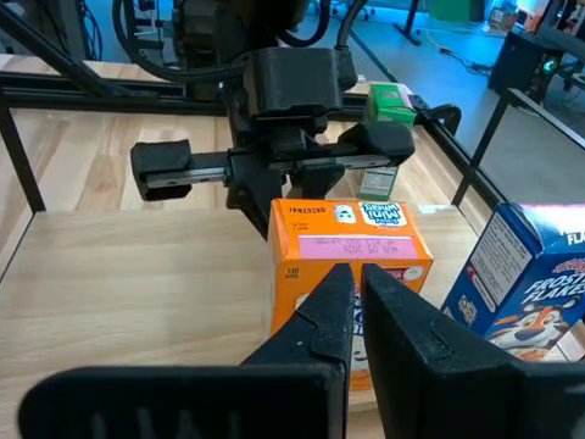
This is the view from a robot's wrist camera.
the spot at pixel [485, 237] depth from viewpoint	234 millimetres.
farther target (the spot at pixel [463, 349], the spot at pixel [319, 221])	The spot at pixel [319, 221].
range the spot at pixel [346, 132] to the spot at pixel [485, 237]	120 millimetres.
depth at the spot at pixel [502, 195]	503 millimetres.
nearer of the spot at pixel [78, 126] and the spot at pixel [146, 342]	The spot at pixel [146, 342].
